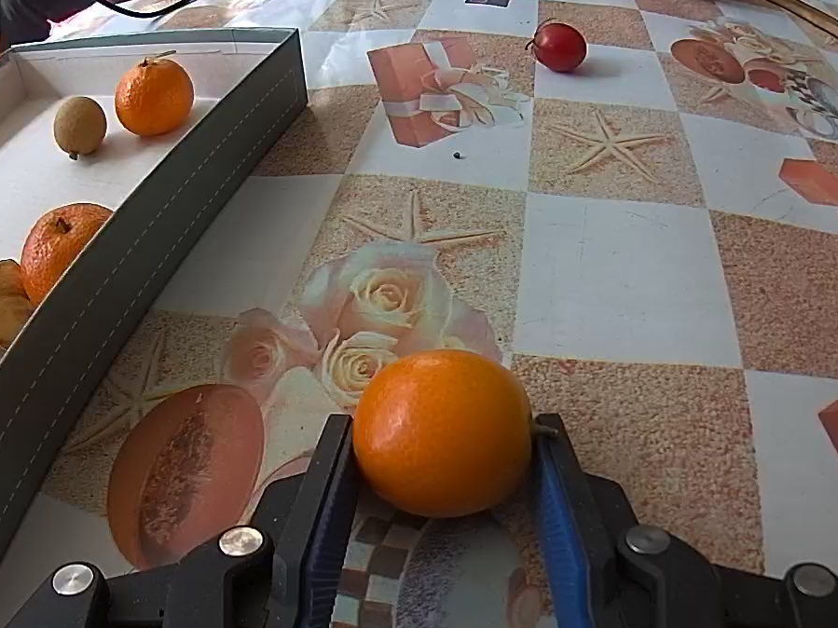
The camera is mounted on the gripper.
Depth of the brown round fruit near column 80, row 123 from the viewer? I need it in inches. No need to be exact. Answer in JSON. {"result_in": 8}
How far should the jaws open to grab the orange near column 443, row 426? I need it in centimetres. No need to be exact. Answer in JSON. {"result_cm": 3}
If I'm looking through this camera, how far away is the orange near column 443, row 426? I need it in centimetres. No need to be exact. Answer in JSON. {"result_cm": 10}
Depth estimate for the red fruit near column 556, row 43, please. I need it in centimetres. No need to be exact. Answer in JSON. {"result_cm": 24}
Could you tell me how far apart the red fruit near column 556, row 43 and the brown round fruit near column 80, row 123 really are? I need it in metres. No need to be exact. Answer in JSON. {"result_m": 0.21}
